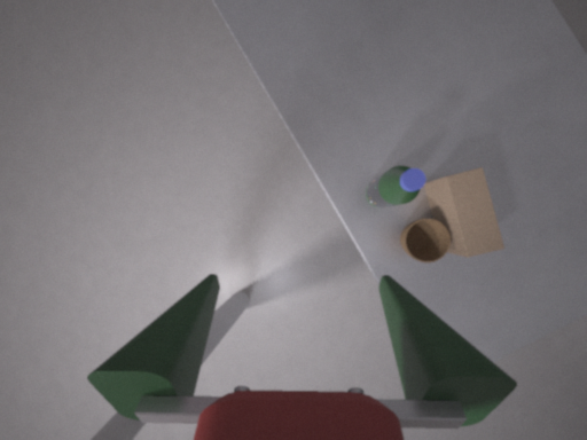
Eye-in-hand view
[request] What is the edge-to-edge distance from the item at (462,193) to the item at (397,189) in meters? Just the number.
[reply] 0.056
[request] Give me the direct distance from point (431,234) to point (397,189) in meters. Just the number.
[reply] 0.189
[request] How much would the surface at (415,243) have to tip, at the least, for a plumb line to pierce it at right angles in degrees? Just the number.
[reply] 1
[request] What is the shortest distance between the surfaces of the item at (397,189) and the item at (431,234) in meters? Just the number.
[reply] 0.042
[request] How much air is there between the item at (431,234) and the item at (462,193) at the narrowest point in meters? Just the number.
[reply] 0.007
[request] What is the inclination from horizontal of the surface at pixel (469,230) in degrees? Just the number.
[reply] 0
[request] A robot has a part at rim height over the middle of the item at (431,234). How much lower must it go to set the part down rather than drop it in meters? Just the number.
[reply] 0.062
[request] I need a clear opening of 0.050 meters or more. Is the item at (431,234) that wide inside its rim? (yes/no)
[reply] Yes
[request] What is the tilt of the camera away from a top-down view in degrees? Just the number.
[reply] 5
